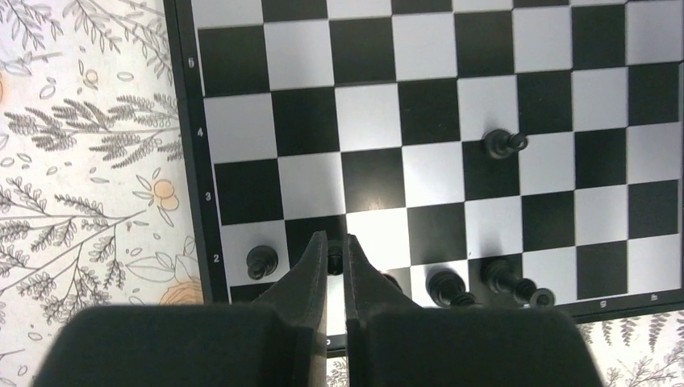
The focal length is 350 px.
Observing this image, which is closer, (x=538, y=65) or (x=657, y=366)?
(x=538, y=65)

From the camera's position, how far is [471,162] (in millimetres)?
182

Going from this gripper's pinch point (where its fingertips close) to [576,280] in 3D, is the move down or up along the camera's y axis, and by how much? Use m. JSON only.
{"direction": "down", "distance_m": 0.028}

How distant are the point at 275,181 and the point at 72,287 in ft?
0.418

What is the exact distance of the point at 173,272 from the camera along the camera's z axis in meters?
0.190

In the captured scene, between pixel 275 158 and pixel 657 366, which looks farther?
pixel 657 366

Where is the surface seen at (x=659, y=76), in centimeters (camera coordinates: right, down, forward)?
(17.2, -6.6, 18.7)

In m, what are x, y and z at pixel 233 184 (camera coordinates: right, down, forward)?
(-0.055, -0.006, 0.173)

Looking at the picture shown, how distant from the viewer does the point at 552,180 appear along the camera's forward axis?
7.35 inches

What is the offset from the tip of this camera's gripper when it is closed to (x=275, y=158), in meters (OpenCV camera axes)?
(-0.032, -0.038, 0.024)

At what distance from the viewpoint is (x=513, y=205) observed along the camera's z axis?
0.186 metres

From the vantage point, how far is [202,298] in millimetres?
193

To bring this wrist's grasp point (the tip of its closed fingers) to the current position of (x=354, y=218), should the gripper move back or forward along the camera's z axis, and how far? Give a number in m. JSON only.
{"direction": "forward", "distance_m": 0.030}

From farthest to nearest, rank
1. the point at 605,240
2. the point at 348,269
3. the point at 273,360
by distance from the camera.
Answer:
the point at 605,240 → the point at 348,269 → the point at 273,360

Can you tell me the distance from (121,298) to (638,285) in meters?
0.292

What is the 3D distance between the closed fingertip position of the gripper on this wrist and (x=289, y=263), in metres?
0.042

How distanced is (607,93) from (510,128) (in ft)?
0.191

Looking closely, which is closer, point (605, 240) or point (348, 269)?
point (348, 269)

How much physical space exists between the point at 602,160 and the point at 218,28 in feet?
0.697

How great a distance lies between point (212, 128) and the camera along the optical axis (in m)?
0.170

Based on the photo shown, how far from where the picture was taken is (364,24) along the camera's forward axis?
0.560 ft

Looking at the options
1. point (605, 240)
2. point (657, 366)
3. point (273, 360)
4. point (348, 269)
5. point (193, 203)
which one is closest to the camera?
point (273, 360)

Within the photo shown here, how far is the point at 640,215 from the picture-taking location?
19.4cm

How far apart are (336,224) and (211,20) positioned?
0.381ft

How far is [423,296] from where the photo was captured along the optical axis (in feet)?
0.612

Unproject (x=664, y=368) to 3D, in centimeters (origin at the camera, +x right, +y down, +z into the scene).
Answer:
(20.7, 11.1, 22.3)
